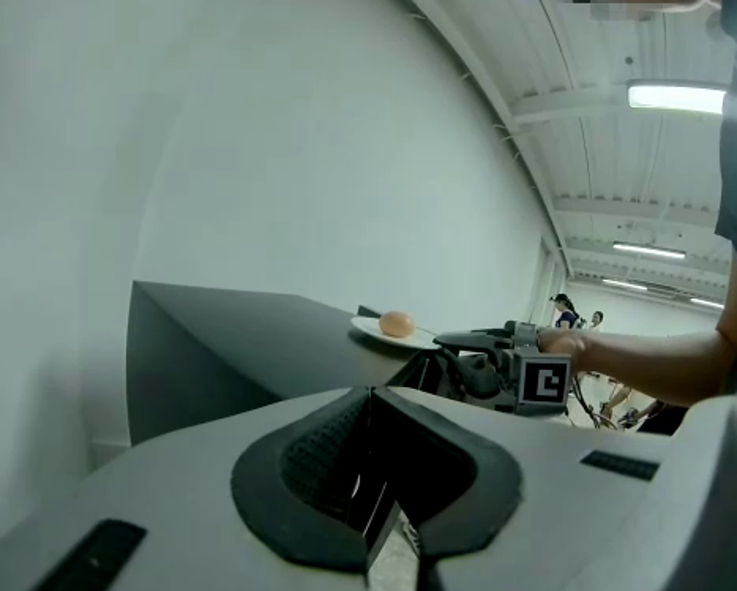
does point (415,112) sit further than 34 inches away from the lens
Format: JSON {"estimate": true}
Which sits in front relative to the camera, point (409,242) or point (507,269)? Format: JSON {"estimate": "point (409,242)"}
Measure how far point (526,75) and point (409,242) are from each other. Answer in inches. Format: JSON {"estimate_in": 70.1}
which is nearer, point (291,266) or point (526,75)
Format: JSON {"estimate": "point (291,266)"}
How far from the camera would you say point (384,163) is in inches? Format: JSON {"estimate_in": 42.0}
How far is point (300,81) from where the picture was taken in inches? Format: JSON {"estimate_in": 28.0}
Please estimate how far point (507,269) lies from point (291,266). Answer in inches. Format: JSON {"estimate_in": 85.3}
